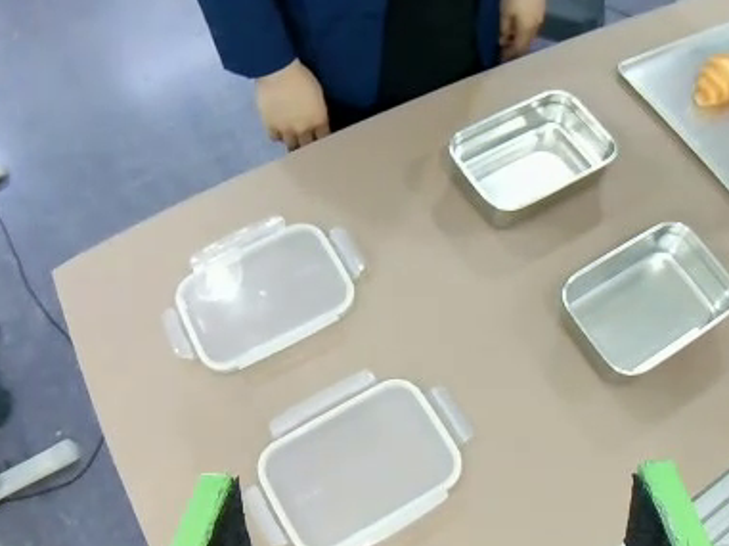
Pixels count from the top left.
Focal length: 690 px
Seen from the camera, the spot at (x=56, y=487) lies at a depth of 1.591 metres.
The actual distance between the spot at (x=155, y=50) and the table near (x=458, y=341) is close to 1.898 metres.
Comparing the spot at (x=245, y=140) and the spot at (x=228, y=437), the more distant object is the spot at (x=245, y=140).
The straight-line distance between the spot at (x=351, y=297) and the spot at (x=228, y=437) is 0.200 metres.
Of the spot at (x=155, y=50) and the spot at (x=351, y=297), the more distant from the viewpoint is the spot at (x=155, y=50).
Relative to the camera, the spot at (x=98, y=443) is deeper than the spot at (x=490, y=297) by 0.872 metres.
